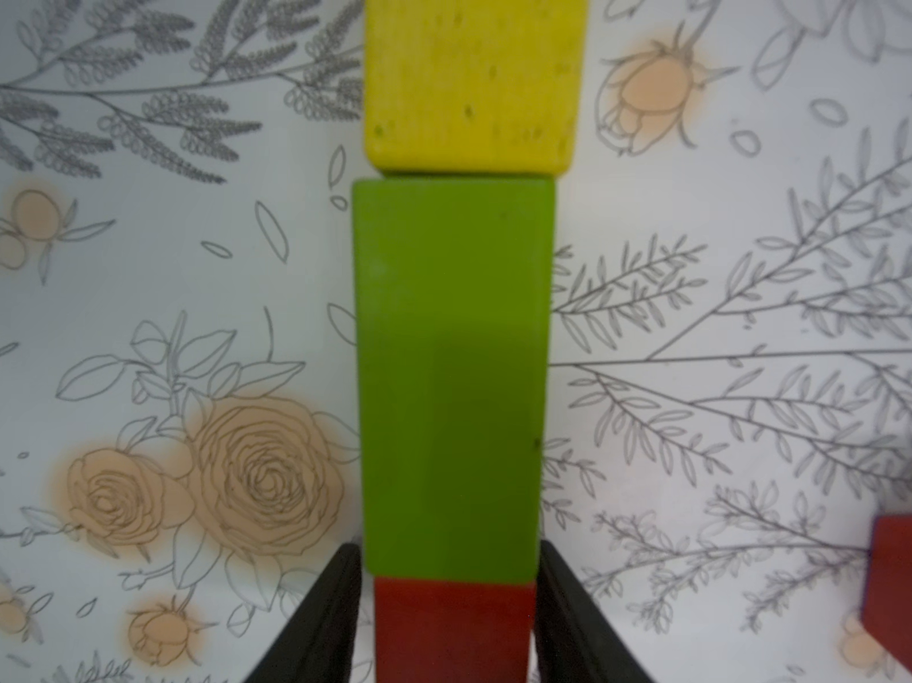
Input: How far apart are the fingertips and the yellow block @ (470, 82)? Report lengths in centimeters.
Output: around 9.4 cm
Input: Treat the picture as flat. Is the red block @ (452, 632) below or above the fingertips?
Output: below
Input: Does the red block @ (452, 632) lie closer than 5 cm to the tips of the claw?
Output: yep
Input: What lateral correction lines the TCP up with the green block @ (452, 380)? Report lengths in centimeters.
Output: 0.2 cm right
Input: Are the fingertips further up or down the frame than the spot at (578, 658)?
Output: up
